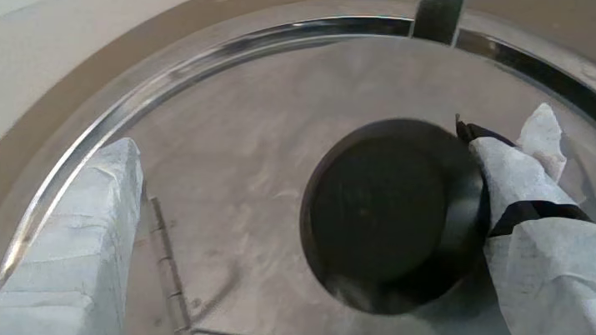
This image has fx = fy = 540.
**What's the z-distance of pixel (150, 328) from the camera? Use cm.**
17 centimetres

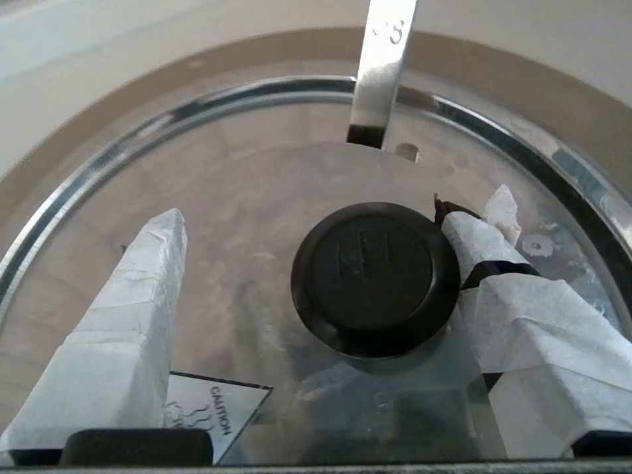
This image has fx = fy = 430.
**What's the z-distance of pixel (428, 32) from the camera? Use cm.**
20 centimetres

